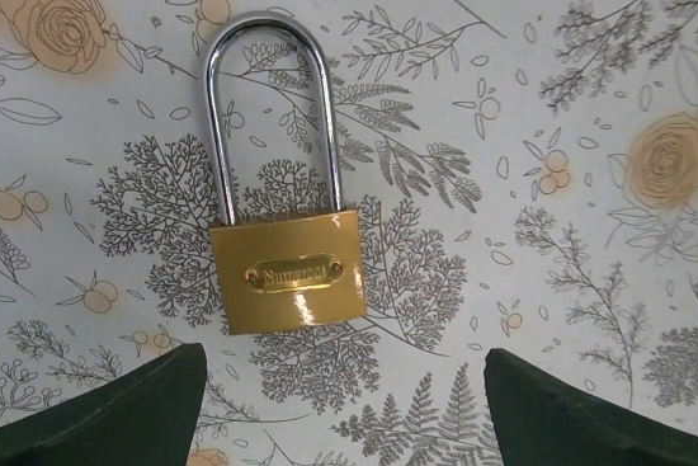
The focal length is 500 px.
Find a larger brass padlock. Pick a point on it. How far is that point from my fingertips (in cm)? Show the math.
Where the fingertips would meet: pixel (343, 359), depth ≈ 14.9 cm
Larger brass padlock: pixel (288, 276), depth ≈ 19.2 cm
Forward = object depth - fingertip depth = 19.2 - 14.9 = 4.3 cm
Right of the fingertips ≈ -2.1 cm
Down from the fingertips ≈ -2.7 cm
Straight-line distance = sqrt(forward^2 + right^2 + down^2) = sqrt(4.3^2 + (-2.1)^2 + (-2.7)^2) = 5.5 cm
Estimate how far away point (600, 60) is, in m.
0.191
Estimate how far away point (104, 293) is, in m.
0.203
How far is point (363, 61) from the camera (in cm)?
18.1
